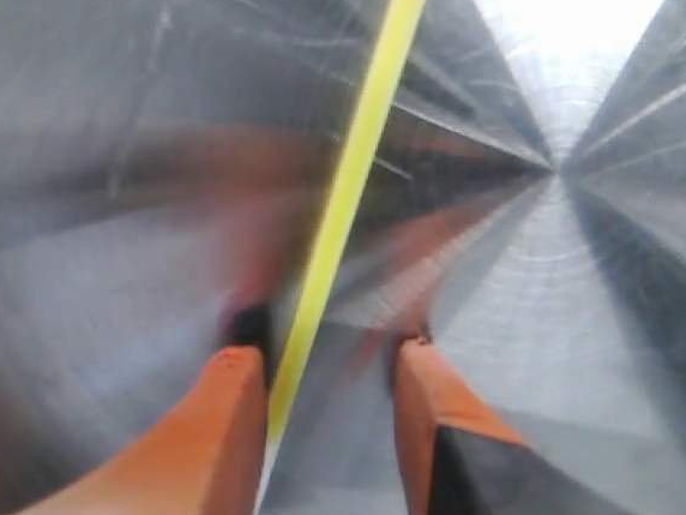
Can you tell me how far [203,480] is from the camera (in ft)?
0.232

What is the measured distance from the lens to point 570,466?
143 mm

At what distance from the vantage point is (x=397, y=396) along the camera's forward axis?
0.116m

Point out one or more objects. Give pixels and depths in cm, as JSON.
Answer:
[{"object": "thin yellow stick", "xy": [354, 192], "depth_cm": 10.5}]

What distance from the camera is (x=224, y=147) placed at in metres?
0.102

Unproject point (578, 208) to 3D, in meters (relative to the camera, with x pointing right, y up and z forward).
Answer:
(0.043, 0.009, 0.110)

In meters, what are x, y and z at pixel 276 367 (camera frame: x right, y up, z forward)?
(-0.013, -0.022, 0.120)

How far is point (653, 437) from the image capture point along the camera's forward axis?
0.140 metres

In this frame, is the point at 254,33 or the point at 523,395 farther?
the point at 523,395

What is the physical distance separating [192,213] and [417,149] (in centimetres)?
4.2

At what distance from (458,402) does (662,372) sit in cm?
6.3

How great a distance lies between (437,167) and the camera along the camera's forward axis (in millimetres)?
105

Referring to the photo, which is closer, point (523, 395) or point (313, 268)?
point (313, 268)

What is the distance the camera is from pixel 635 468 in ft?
0.472

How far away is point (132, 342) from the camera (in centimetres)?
11.9

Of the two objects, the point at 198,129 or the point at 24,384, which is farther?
the point at 24,384

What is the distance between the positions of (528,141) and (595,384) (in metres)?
0.059

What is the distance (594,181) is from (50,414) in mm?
118
